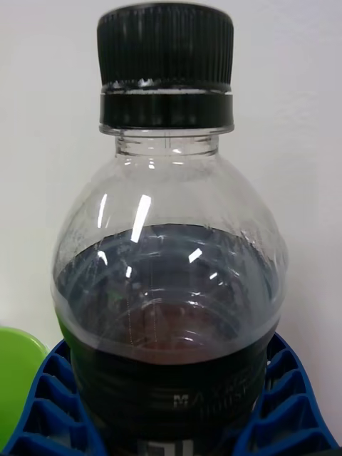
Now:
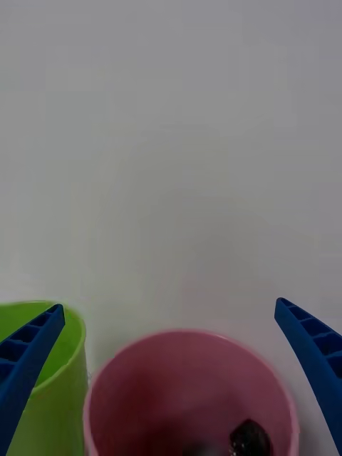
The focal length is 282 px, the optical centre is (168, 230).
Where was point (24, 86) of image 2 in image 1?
out of view
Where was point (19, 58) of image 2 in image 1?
out of view
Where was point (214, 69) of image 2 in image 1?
out of view
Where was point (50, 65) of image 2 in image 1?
out of view
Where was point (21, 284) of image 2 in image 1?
out of view
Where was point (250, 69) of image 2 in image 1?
out of view
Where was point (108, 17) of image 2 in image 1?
out of view
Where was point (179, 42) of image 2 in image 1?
out of view
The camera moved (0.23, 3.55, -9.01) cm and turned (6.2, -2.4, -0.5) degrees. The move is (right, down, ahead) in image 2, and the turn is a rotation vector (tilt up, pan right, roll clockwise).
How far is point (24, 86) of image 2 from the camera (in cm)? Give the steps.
In image 1: out of view, so can't triangulate
Depth ≈ 40.0 cm
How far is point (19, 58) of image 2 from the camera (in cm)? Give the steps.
In image 1: out of view, so can't triangulate
Depth ≈ 38.7 cm
